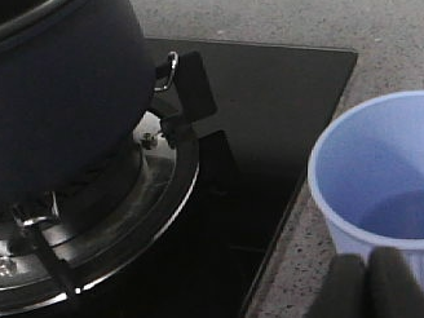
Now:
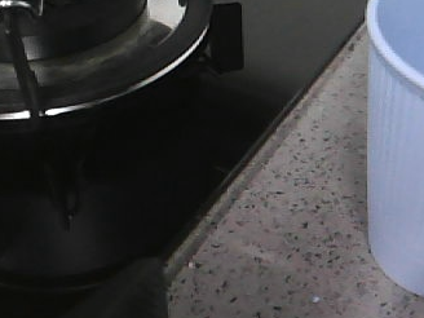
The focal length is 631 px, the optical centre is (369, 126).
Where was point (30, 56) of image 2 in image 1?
[57, 241]
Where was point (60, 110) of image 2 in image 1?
[92, 283]
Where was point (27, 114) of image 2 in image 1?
[65, 295]
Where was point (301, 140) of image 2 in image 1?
[299, 250]
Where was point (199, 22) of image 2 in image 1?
[190, 165]
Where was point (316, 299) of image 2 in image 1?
out of view
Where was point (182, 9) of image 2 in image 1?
[174, 153]
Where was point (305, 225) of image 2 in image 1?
out of view
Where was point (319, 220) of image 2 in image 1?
out of view
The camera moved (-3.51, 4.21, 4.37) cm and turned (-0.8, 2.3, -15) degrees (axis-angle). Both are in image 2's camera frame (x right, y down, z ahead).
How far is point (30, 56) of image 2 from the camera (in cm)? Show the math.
In image 1: (57, 241)
Lens distortion: small
Without the rotation = (57, 241) rotated by (0.8, -2.3, 15) degrees = (7, 145)
Shift in y = 145 − 56 = 89 px
Pixels from centre = 145 − 126 = 19 px
Depth = (focal length × move down − pixels from centre × move ahead) / shift = (631 × 4.21 − 19 × 4.37) / 89 = (2656.51 − 83.03) / 89 = 2573.48 / 89 = 28.9 cm
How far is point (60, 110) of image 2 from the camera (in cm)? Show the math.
In image 1: (92, 283)
Lens distortion: small
Without the rotation = (92, 283) rotated by (0.8, -2.3, 15) degrees = (31, 195)
Shift in y = 195 − 110 = 85 px
Pixels from centre = 195 − 126 = 69 px
Depth = (focal length × move down − pixels from centre × move ahead) / shift = (631 × 4.21 − 69 × 4.37) / 85 = (2656.51 − 301.53) / 85 = 2354.98 / 85 = 27.7 cm
